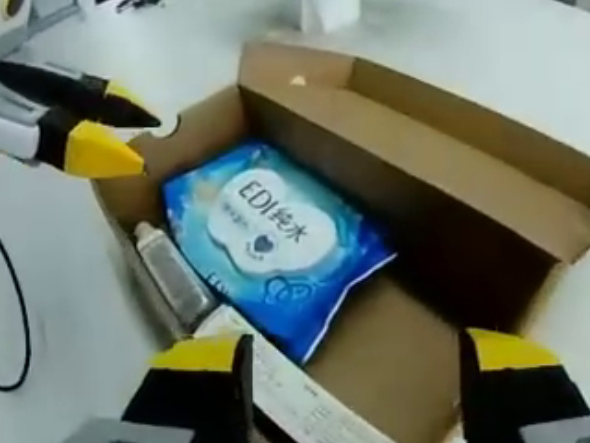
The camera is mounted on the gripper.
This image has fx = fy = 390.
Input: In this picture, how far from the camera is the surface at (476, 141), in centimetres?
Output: ~32.0cm
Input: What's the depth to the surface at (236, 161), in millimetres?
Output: ~331mm
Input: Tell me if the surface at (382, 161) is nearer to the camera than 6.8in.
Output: no
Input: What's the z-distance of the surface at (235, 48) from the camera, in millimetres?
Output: ~618mm
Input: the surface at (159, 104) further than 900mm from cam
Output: no
